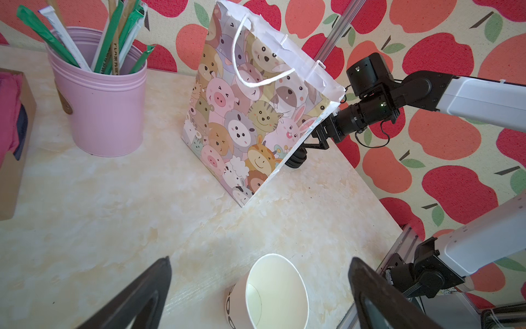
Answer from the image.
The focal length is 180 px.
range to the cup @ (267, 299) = 31.1 cm
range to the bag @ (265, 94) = 27.1 cm
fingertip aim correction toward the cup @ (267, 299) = 1.7 cm right / 24.8 cm down
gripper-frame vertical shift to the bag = 4.8 cm up
